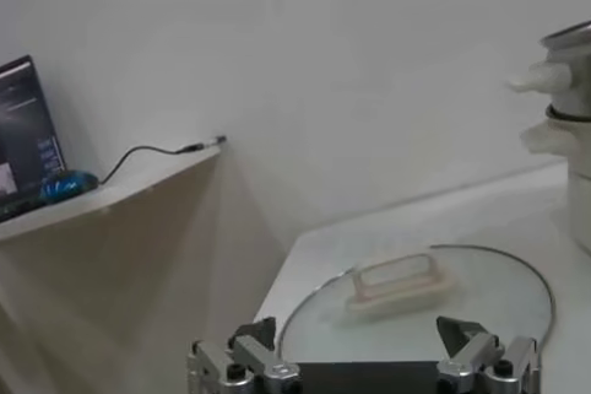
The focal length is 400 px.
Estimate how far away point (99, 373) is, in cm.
103.8
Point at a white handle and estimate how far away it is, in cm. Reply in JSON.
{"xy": [546, 79], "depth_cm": 35.4}
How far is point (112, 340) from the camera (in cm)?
99.0
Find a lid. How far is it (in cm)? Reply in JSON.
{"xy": [475, 284], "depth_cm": 43.3}
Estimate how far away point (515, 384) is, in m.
0.143
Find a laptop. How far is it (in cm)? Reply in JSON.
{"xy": [1, 154], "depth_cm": 78.3}
